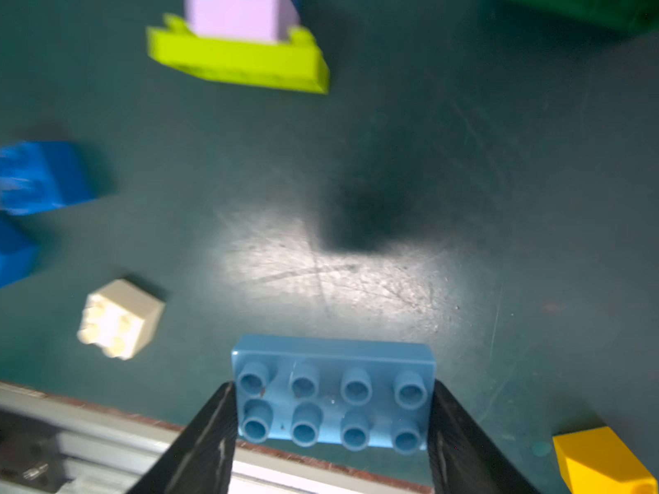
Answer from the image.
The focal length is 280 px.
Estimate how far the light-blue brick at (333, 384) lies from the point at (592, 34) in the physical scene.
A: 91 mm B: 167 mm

B

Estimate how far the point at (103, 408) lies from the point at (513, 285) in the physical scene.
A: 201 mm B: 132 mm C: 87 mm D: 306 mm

D

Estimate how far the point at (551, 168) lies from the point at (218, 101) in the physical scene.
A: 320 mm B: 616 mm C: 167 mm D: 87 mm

C

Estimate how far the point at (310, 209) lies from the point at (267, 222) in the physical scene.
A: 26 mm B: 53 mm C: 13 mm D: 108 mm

A

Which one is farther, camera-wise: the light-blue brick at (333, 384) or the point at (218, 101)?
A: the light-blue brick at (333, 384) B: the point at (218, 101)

B

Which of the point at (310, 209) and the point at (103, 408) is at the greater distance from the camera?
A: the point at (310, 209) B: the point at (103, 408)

B

